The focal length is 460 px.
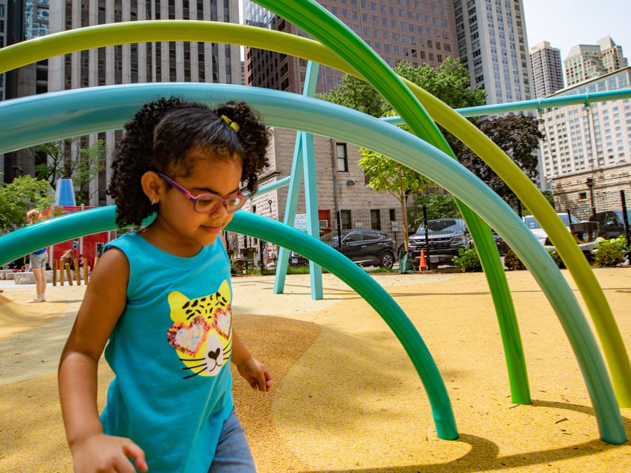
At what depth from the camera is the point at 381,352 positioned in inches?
141

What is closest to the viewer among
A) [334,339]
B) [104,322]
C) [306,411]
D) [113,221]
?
[104,322]

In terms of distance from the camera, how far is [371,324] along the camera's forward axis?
14.7 ft

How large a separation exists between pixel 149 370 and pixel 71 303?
7750 millimetres

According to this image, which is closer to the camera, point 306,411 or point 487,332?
point 306,411

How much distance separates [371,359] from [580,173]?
31943 millimetres

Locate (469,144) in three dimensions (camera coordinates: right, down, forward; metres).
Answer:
(0.86, -0.52, 2.57)

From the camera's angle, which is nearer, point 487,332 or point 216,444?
point 216,444

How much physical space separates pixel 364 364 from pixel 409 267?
11.5 metres

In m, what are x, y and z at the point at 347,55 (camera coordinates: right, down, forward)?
(0.13, -0.72, 1.78)

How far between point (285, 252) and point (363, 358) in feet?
14.2

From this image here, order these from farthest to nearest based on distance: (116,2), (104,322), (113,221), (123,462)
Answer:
(116,2) → (113,221) → (104,322) → (123,462)

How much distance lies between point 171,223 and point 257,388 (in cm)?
59

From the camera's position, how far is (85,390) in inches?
36.2

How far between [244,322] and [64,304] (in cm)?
496

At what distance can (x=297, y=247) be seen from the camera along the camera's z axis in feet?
6.45

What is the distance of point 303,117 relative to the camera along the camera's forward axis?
1.45m

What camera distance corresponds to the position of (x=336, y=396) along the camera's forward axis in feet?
8.83

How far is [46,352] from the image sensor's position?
152 inches

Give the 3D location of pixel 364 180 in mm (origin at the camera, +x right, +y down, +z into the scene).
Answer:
(2729, -3213, 25641)

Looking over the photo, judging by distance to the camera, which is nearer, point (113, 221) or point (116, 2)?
point (113, 221)

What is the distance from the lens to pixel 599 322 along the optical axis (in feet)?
7.12

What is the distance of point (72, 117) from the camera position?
105 cm
